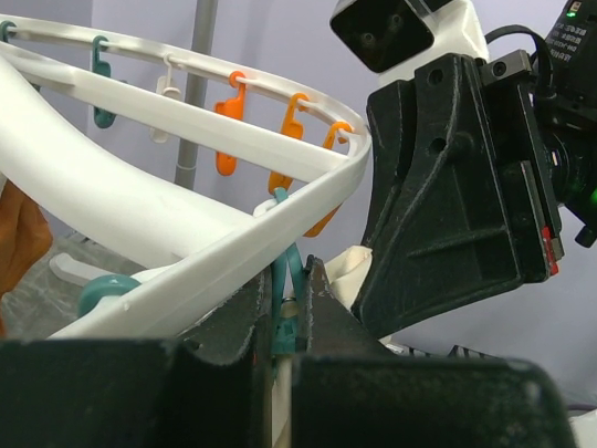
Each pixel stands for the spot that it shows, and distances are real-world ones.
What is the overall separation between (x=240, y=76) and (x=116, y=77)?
512 mm

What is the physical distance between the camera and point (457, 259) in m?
0.171

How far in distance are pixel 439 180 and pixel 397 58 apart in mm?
81

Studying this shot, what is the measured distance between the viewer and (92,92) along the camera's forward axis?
21.3cm

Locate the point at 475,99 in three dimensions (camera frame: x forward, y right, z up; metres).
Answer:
(0.176, 0.074, 0.052)

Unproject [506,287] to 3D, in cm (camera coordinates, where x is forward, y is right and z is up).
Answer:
(16.8, 8.2, -2.5)

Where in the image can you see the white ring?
[170, 239]

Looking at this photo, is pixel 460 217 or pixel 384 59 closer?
pixel 460 217

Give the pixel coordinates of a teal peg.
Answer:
(283,334)

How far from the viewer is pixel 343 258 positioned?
0.528 feet

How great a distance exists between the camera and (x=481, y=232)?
0.570 ft

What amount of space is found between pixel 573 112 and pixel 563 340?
63.4 cm

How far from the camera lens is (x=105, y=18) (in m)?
0.626

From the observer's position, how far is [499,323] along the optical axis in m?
0.729

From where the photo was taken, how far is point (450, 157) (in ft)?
0.567

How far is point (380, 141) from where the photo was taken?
196 mm

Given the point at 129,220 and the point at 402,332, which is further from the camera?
the point at 402,332

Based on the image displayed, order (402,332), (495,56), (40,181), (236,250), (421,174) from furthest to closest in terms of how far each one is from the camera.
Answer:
(402,332), (495,56), (421,174), (40,181), (236,250)

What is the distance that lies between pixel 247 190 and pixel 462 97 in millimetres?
550
